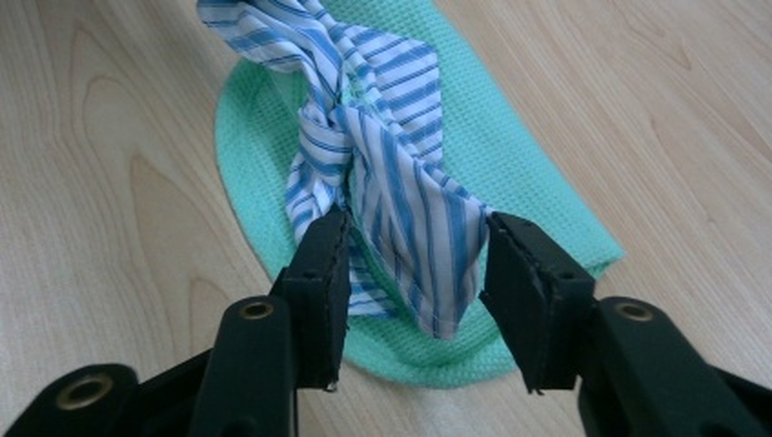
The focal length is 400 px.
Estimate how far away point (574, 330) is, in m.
0.07
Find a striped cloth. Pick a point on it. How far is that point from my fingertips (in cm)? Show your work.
Where the fingertips would meet: at (416, 241), depth ≈ 11.2 cm
Striped cloth: at (365, 168), depth ≈ 12.1 cm
Ahead = object depth − fingertip depth = 12.1 − 11.2 = 0.9 cm
Right of the fingertips ≈ -1.5 cm
Down from the fingertips ≈ -2.2 cm
Distance = √(ahead² + right² + down²) = √(0.9² + (-1.5)² + (-2.2)²) = 2.8 cm
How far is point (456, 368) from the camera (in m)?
0.14
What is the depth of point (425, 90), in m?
0.16
